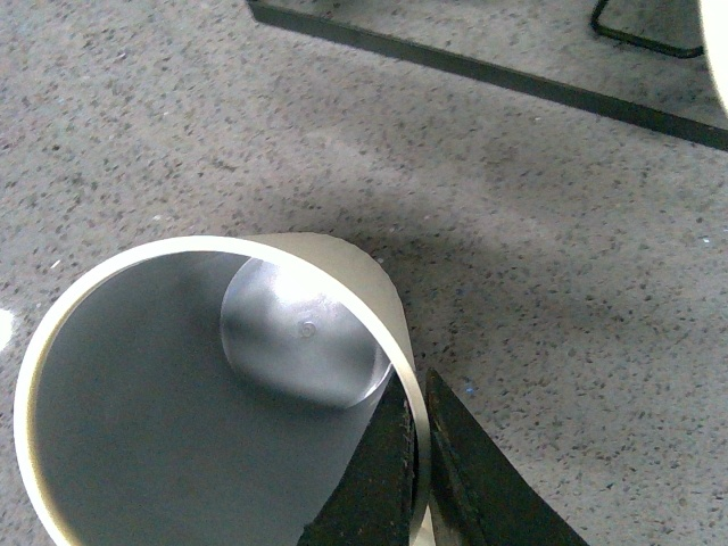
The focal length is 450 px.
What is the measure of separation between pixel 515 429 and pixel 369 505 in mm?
139

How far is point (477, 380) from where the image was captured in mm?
185

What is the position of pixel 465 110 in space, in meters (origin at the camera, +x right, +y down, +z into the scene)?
(0.043, -0.071, 0.190)

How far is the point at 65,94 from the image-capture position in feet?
0.64

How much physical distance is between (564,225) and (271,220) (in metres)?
0.12

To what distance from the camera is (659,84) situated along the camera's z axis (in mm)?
185

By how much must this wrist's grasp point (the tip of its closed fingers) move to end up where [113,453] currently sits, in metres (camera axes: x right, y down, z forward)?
(-0.064, 0.017, 0.000)

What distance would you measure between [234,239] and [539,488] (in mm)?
169

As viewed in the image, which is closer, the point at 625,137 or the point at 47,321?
the point at 47,321

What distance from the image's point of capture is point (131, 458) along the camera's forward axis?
0.343ft

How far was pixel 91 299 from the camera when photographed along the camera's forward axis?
0.09 m

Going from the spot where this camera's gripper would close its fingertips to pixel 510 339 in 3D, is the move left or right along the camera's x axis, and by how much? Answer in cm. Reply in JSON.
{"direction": "right", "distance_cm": 5.2}

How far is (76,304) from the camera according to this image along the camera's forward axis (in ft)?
0.27

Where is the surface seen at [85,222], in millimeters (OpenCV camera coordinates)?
(-120, -24, 193)

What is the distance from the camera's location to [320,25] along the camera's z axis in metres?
0.19

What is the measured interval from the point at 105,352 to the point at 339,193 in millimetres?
114

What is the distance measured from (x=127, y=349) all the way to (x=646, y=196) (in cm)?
19.8

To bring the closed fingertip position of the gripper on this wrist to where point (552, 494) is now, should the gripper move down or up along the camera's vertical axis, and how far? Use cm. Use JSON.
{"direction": "down", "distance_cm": 6.5}

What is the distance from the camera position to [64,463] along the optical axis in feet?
0.29

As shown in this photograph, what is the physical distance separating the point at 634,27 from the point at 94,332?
22.1 centimetres

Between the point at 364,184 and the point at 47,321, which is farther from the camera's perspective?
the point at 364,184

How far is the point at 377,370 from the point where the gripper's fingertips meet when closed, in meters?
0.07

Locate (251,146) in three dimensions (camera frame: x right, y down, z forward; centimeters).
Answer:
(-4.8, -5.6, 19.2)

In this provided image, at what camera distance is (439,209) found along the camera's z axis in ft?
0.62

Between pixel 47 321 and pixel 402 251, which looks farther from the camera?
pixel 402 251
